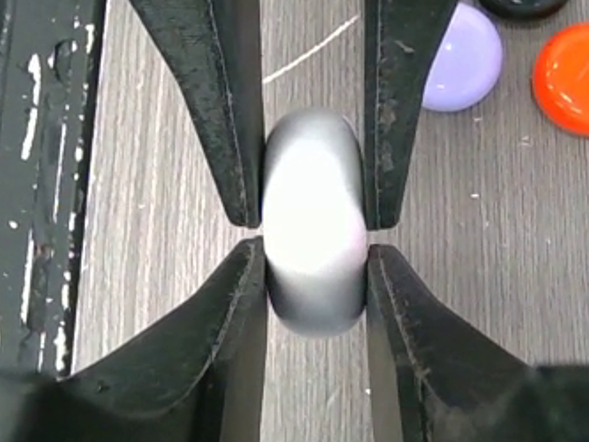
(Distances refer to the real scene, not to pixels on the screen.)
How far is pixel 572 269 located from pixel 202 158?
16.8 cm

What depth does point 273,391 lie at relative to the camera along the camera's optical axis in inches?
11.69

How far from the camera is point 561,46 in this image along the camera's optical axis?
0.937ft

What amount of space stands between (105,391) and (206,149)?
5.7 cm

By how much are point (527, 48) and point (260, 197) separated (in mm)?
217

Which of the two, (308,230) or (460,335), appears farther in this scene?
(308,230)

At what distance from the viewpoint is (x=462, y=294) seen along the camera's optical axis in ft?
0.97

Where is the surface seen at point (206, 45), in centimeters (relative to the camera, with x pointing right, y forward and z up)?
(-1.3, 10.2, 2.6)

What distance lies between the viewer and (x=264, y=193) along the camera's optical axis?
13.4 centimetres

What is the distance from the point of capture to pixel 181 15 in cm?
9.8

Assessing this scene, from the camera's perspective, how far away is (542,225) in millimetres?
296

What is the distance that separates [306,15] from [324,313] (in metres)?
0.21

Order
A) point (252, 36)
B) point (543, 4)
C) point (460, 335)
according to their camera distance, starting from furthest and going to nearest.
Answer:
point (543, 4), point (252, 36), point (460, 335)

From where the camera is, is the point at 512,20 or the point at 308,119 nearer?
the point at 308,119

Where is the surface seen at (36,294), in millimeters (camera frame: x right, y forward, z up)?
(-112, 310, -32)

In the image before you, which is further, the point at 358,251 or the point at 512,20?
the point at 512,20

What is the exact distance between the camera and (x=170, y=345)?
0.299 ft

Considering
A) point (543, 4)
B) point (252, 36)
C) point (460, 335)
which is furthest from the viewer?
point (543, 4)

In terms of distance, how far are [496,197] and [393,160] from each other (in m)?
0.19

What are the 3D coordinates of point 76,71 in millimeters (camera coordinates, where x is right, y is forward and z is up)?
(-101, 323, 69)

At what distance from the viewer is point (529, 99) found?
0.30m

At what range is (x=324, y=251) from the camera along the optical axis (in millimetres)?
128

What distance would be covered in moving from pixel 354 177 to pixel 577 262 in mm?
195
